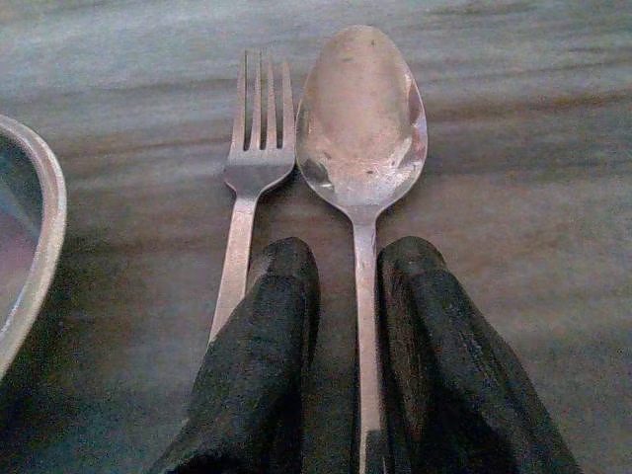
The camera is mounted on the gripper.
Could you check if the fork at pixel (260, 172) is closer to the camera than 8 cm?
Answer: no
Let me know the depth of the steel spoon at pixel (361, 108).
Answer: 13.0 cm
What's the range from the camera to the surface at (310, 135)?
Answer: 13.1 cm
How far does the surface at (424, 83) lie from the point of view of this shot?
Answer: 13.6 cm
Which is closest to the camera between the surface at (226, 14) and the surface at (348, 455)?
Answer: the surface at (348, 455)
